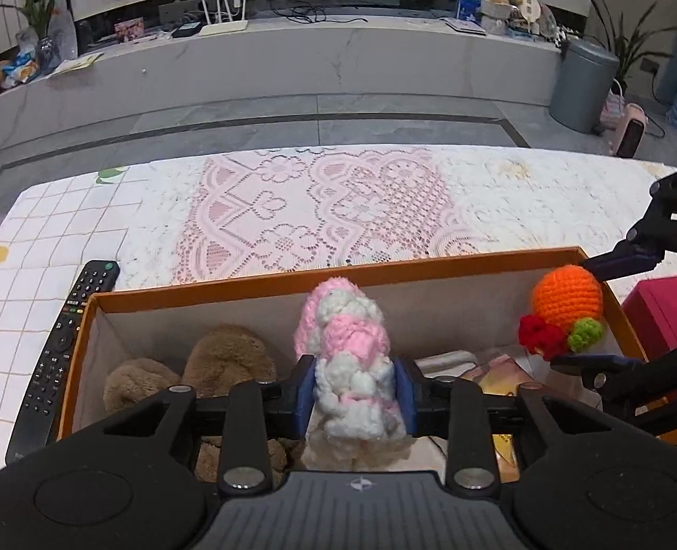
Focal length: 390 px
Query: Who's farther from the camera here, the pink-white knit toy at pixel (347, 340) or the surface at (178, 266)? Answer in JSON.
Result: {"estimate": "surface at (178, 266)"}
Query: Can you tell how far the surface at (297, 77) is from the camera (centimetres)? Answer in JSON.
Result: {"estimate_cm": 151.5}
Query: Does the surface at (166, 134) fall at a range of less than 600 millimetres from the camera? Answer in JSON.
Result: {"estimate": false}
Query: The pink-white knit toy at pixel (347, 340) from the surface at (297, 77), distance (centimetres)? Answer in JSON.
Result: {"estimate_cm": 163.5}
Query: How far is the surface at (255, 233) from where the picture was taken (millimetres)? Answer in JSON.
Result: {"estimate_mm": 396}
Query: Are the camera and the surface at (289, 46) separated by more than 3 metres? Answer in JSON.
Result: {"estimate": false}
